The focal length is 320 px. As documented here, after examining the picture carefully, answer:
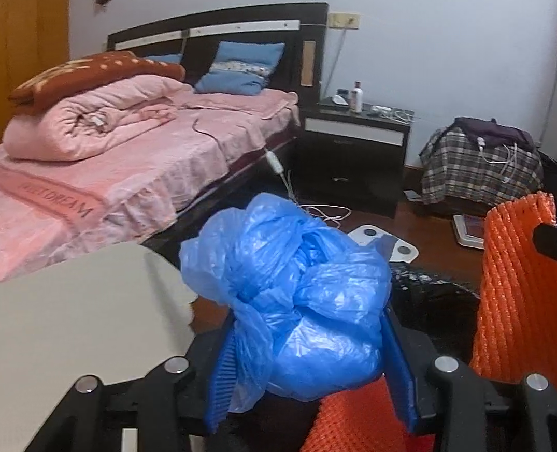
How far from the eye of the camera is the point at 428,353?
80mm

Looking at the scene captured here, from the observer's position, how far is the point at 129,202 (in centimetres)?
81.1

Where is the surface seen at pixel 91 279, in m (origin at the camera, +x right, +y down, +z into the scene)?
(-0.260, 0.073, 0.382)

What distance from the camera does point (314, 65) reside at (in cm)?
156.6

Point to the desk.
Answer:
[25, 346]

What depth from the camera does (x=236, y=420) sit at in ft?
0.704

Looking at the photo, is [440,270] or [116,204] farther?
[440,270]

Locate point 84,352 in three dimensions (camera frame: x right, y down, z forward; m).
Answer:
(-0.218, 0.138, 0.283)

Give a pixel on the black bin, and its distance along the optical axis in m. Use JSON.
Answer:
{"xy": [434, 283], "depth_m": 0.342}

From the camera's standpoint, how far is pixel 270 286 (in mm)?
100

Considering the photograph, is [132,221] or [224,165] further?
[224,165]

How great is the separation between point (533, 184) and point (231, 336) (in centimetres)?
163.6

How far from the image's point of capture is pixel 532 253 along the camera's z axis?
144mm

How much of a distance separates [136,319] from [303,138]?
50.62 inches

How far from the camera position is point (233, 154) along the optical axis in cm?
121.6

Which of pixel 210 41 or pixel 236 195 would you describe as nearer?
pixel 236 195

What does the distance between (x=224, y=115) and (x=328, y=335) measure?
139.6cm

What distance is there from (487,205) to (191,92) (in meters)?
1.712

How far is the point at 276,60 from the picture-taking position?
153.9cm
